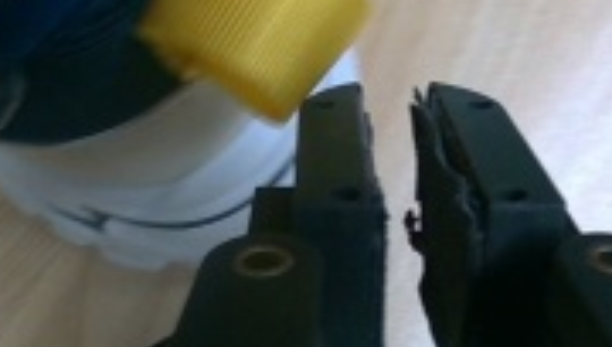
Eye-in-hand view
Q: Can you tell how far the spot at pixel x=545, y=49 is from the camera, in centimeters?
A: 19.6 cm
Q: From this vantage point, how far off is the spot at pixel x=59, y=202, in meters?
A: 0.163 m
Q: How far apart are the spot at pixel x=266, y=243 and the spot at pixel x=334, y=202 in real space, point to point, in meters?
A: 0.010 m
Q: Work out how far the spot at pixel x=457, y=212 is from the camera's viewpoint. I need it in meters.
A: 0.091 m
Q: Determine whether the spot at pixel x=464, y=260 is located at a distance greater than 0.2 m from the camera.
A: No
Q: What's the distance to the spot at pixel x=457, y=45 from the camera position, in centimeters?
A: 19.5 cm
